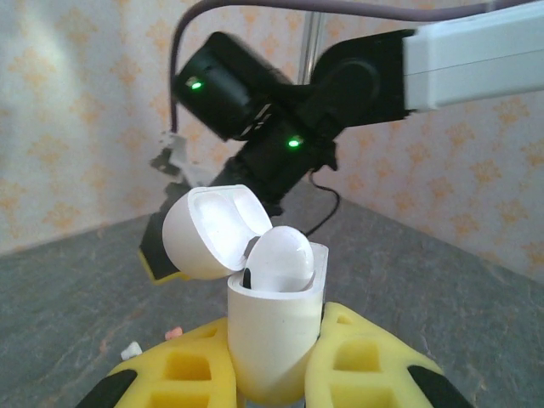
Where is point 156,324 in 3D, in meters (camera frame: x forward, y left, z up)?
(0.446, 0.149, -0.160)

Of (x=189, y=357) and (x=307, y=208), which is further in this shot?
(x=307, y=208)

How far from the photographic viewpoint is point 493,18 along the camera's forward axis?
0.208 meters

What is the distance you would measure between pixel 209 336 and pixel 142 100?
0.639m

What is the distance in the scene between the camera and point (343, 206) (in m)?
0.839

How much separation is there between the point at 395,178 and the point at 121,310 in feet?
2.191

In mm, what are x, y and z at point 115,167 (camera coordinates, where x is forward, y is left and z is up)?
(637, 292, 72)

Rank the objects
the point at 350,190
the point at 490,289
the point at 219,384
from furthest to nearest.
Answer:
the point at 350,190 → the point at 490,289 → the point at 219,384

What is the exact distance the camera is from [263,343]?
65mm

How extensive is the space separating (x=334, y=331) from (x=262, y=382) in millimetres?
19

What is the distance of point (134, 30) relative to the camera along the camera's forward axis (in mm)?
575

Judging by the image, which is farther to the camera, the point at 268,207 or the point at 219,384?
the point at 268,207

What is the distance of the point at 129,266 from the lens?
0.547 meters

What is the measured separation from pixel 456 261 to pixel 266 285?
0.704m

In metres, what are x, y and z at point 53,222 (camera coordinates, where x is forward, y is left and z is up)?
(0.592, 0.382, -0.031)

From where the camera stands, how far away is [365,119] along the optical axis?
0.235m

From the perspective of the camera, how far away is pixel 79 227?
62.8 cm

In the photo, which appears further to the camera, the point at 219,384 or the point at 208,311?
the point at 208,311

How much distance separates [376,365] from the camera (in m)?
0.066

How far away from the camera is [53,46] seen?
503 millimetres

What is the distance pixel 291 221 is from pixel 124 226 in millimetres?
347

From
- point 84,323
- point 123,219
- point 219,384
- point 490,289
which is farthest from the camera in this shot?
point 123,219

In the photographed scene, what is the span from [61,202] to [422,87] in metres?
0.601
